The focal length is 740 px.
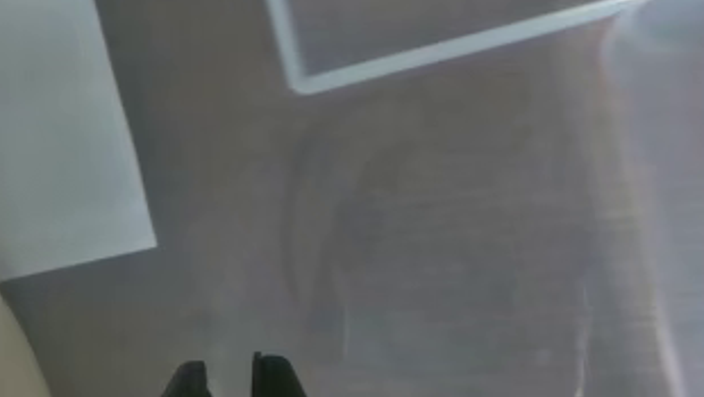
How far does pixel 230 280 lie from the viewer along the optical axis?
170 mm

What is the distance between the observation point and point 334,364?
169mm

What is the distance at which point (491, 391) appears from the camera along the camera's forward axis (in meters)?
0.17

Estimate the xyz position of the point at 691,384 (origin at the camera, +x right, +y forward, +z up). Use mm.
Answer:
(64, 161, -36)

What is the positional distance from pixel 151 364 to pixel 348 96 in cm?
7.9

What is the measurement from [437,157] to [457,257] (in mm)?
21

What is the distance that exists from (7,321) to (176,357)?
4.0 centimetres

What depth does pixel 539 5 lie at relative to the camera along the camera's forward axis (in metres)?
0.15

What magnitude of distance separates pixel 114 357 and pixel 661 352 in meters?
0.12

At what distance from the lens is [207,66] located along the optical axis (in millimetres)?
164

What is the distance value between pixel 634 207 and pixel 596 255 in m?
0.01

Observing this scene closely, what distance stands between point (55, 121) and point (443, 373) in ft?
0.35

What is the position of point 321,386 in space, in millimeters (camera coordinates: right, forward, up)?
(-8, 170, -42)

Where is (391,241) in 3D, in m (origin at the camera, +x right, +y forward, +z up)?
(0.008, 0.164, -0.009)

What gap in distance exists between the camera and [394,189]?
6.40 inches

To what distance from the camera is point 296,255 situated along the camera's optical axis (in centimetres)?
16.7

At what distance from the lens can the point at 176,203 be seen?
0.17 m

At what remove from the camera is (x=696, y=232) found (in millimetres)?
157
